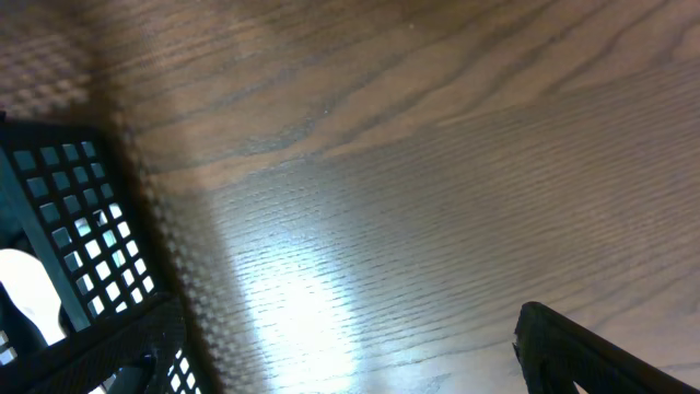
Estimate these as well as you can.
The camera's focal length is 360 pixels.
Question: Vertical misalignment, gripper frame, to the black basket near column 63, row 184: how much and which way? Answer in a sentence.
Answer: Nudge it 0.6 cm up.

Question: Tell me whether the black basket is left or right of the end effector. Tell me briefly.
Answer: Left!

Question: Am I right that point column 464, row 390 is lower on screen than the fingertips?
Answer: Yes.

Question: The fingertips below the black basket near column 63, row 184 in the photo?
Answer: Yes.

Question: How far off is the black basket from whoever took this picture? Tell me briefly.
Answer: About 17.0 cm from the camera.

